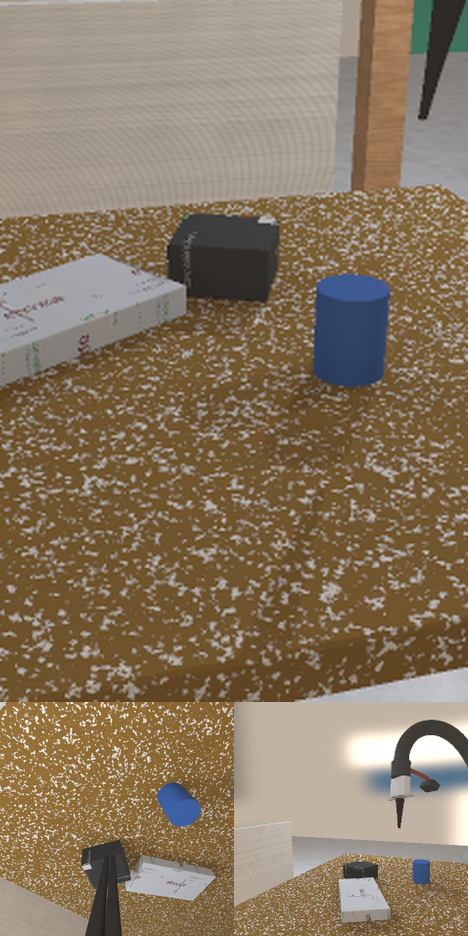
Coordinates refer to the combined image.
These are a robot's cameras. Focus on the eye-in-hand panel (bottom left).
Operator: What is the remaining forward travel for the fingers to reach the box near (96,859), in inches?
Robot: About 4.5 in.
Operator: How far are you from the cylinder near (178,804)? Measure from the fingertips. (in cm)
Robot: That's about 13.1 cm.
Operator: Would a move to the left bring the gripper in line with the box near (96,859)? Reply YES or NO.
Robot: YES
